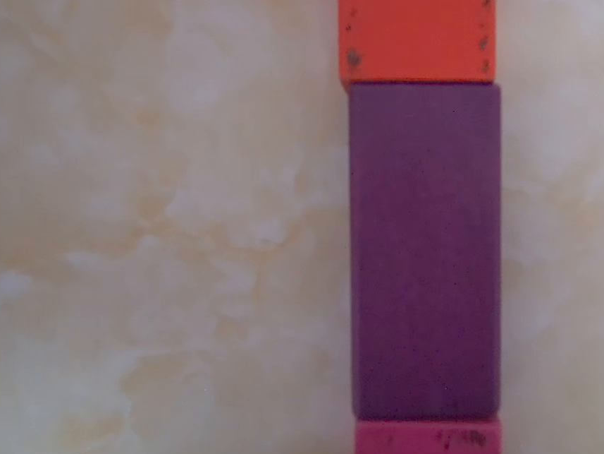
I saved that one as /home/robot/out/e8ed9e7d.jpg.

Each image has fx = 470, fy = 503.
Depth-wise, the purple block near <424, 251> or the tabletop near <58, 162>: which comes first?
purple block

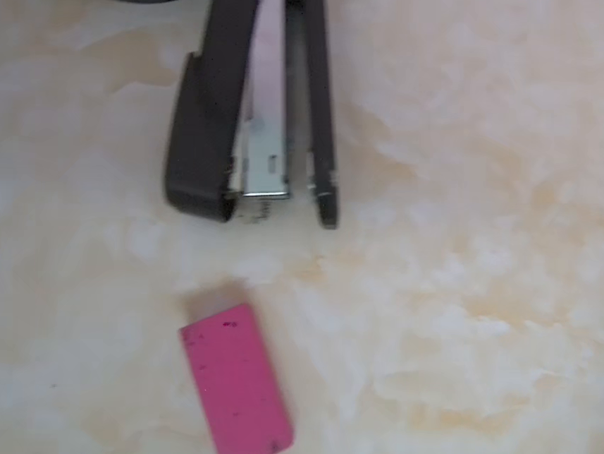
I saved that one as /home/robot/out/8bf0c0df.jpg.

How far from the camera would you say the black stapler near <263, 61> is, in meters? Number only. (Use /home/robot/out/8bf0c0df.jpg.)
0.221

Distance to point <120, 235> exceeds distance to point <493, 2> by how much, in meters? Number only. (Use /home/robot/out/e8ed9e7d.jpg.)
0.034

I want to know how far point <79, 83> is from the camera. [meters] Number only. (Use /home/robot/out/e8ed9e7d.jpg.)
0.115

